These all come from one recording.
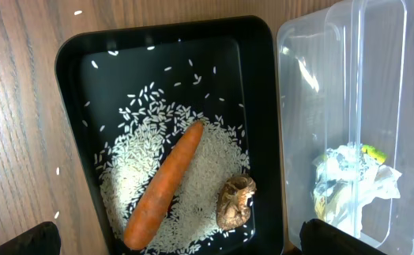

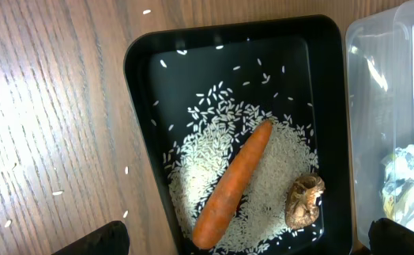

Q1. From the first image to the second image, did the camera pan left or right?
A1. left

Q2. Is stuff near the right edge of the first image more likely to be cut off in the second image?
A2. yes

